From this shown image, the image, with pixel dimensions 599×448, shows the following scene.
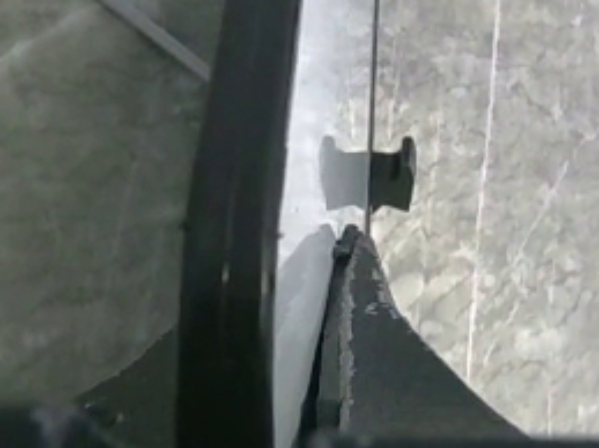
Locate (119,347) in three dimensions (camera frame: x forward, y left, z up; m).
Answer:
(0.268, 0.052, -0.035)

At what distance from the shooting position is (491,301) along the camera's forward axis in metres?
0.424

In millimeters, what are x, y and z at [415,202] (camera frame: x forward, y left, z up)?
(389, -50, 10)

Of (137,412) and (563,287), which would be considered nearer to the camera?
(137,412)

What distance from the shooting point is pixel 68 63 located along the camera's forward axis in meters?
0.265

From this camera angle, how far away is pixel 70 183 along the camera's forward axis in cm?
26.2

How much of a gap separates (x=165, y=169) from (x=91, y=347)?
6.0 centimetres

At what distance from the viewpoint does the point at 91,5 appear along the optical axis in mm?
273

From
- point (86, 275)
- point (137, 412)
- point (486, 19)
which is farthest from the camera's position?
point (486, 19)

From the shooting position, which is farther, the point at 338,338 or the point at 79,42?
the point at 79,42

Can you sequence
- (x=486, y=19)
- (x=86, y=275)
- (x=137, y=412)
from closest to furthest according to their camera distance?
(x=137, y=412) < (x=86, y=275) < (x=486, y=19)

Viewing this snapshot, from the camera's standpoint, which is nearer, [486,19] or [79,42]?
[79,42]

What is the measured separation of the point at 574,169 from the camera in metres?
0.511

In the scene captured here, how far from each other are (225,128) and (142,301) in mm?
214

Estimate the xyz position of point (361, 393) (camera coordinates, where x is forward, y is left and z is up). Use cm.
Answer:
(8.4, -0.6, -1.5)

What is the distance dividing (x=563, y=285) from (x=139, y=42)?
289 mm

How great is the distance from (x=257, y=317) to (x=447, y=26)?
38.5 cm

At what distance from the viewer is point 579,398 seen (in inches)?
18.85

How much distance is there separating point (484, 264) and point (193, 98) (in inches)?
7.23

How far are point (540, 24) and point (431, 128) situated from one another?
5.62 inches

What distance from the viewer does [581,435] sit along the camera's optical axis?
34 millimetres

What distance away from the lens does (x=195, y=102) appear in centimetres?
30.1

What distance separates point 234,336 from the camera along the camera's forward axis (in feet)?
0.206
